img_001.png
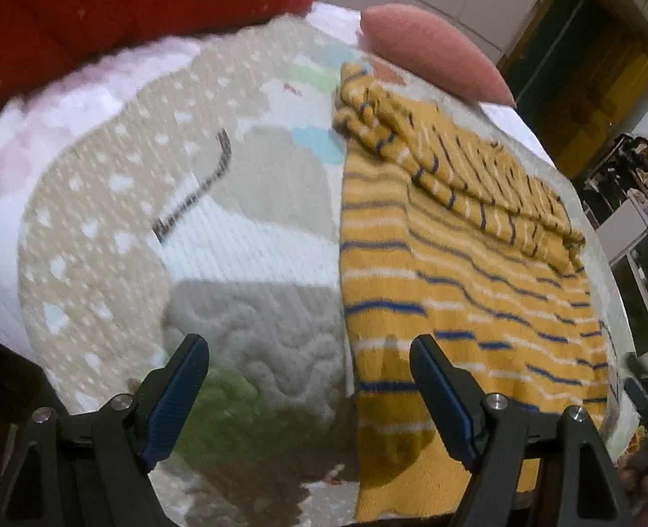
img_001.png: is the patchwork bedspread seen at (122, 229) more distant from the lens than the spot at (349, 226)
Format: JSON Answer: {"estimate": false}
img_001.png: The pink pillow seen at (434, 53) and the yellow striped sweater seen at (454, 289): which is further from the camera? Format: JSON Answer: {"estimate": "pink pillow"}
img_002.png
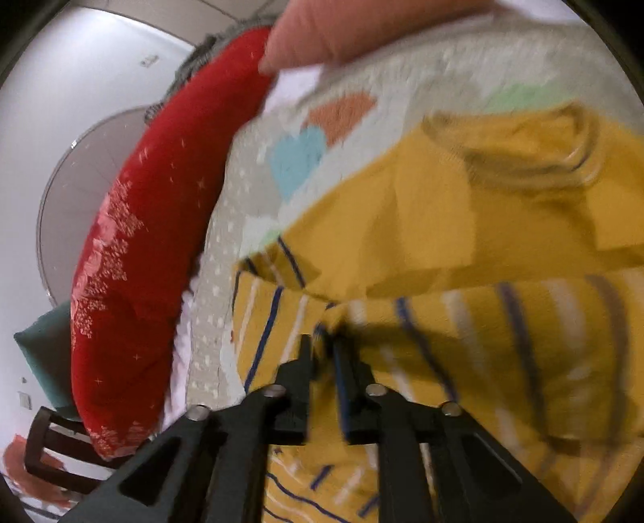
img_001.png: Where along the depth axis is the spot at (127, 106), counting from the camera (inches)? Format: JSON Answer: {"estimate_in": 7.9}
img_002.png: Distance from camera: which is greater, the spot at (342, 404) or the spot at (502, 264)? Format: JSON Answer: {"estimate": "spot at (502, 264)"}
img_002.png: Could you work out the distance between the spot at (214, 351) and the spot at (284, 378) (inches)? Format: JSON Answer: {"estimate_in": 8.7}
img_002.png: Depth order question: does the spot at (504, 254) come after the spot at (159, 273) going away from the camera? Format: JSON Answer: {"estimate": false}
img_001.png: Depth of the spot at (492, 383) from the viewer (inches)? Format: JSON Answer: {"estimate_in": 6.8}
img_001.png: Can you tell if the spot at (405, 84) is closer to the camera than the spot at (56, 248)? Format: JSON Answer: {"estimate": false}
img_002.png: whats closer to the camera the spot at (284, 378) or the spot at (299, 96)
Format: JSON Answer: {"estimate": "spot at (284, 378)"}
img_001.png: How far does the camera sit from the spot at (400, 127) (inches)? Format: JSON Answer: {"estimate_in": 10.8}
